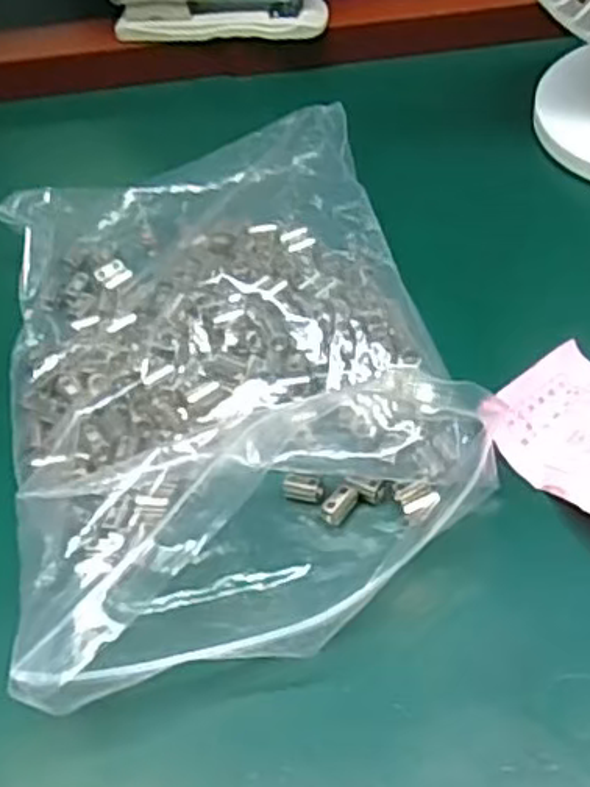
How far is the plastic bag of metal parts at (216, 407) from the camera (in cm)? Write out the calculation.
Opposite edges: (287, 115), (287, 658)
Real span ≈ 23.3 cm
Apparent span = 658 - 115 = 543 px
Focal length ≈ 910 px
Depth = focal length × real span / apparent span = 910 × 23.3 / 543 = 39.0 cm
